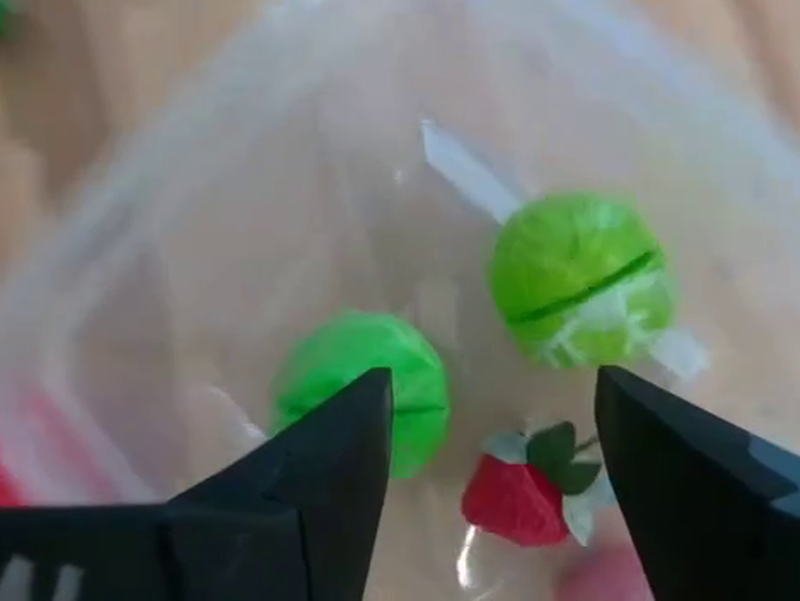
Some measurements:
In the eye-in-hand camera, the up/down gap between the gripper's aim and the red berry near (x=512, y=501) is 5.1 cm down.
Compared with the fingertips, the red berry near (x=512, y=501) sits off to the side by 0.7 cm to the right.
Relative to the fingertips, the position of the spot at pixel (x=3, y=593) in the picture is lower.
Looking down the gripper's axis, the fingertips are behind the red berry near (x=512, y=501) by 2.7 cm.
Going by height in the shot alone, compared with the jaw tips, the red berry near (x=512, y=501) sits lower.
